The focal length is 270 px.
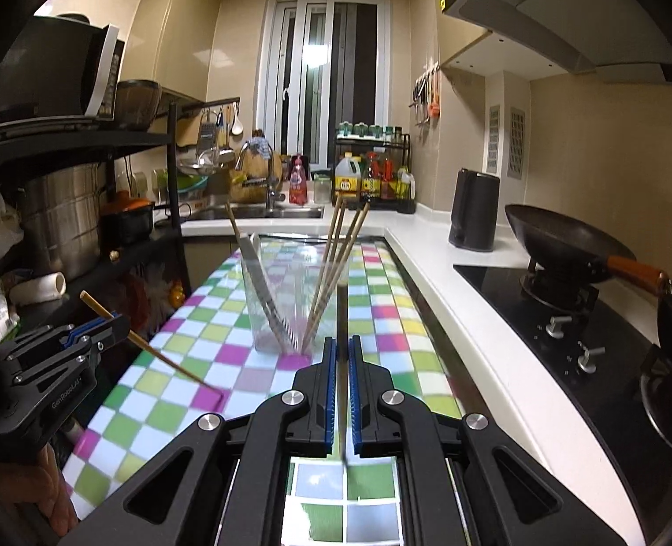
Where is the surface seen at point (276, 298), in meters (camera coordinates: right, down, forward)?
(-0.083, 0.035, 0.366)

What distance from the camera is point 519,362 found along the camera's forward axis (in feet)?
0.960

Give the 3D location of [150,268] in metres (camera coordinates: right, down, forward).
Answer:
(-0.788, -0.026, 0.954)

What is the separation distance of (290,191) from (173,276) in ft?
2.453

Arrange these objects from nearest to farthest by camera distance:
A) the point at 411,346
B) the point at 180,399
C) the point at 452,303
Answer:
the point at 180,399 < the point at 411,346 < the point at 452,303

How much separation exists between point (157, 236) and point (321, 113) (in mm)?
1138

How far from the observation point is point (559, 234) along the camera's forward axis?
52.9 cm

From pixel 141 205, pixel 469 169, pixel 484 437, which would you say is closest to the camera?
pixel 484 437

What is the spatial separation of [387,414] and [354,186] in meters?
1.314

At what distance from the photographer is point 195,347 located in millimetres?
390

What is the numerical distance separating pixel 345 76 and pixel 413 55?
1.405 feet

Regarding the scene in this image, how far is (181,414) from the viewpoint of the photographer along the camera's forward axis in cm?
26.8

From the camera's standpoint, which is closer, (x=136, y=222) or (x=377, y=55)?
(x=136, y=222)

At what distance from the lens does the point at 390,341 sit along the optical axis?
430 mm

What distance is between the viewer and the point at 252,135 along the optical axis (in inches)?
53.02

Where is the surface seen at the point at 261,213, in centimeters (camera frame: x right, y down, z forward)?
(-38.1, -30.8, 132.8)

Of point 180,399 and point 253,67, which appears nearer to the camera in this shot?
point 180,399

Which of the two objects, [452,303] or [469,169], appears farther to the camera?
[469,169]

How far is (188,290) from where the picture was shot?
1.032 m

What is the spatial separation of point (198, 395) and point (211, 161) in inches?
54.10

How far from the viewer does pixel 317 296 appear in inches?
14.32

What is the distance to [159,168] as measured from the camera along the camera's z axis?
47.35 inches

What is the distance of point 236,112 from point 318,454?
5.405ft
